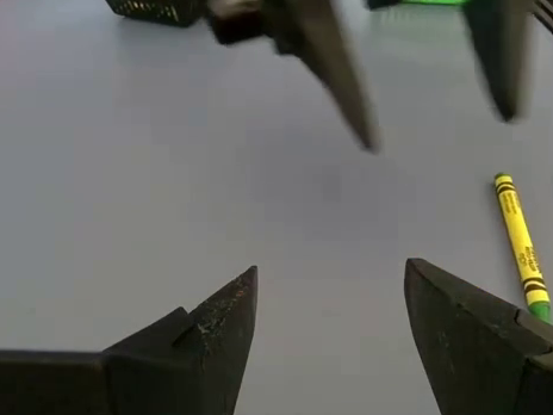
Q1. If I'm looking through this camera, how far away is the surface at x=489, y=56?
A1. It's 16cm away.

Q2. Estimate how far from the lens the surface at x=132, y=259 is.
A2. 20cm.

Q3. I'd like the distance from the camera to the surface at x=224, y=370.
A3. Depth: 8cm.

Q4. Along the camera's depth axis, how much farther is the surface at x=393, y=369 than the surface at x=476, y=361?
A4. I'd say 9cm.

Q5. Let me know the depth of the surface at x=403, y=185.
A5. Depth: 22cm.

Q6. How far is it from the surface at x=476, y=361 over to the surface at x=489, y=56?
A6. That's roughly 14cm.

